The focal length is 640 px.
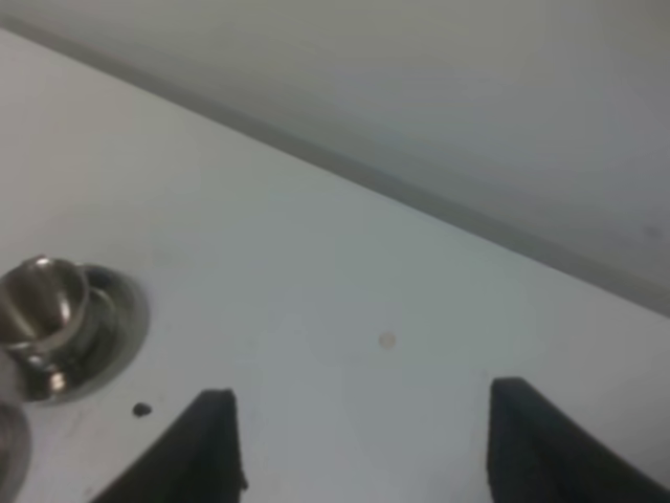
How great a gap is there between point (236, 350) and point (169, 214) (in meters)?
0.121

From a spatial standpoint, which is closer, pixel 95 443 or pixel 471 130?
pixel 95 443

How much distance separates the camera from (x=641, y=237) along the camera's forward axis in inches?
15.82

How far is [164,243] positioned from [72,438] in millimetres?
133

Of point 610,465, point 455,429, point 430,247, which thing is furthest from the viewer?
point 430,247

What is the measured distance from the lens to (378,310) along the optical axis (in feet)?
1.244

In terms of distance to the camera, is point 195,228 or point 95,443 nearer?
point 95,443

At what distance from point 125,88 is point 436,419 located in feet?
1.207

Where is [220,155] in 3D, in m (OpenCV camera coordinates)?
(-0.086, -0.071, 0.469)

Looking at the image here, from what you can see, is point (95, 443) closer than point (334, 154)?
Yes

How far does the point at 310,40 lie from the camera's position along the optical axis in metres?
0.431

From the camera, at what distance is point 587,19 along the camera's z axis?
32.2 cm

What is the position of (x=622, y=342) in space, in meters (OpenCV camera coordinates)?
(0.160, 0.050, 0.362)

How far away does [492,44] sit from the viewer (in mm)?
361

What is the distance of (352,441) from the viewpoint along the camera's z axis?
328 millimetres

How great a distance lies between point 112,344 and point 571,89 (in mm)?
293

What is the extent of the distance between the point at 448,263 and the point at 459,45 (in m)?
0.130

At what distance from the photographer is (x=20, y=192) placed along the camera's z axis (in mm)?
450

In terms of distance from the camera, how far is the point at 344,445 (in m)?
0.327

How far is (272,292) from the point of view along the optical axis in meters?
0.390

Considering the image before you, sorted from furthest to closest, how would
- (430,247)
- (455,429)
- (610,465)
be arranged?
(430,247)
(455,429)
(610,465)

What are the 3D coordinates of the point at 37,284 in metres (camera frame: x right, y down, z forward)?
(-0.164, 0.017, 0.352)

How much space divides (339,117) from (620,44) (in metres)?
0.203
